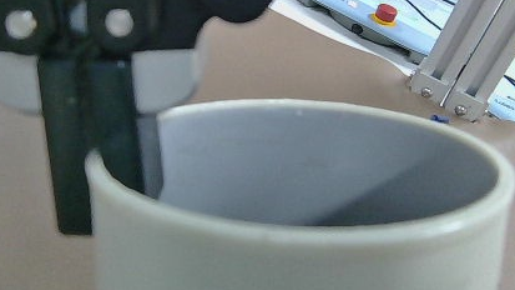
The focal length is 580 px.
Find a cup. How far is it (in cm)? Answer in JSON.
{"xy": [321, 238], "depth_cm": 8.5}
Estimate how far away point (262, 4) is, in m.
0.106
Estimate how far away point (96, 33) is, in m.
0.108
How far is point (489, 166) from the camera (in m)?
0.125
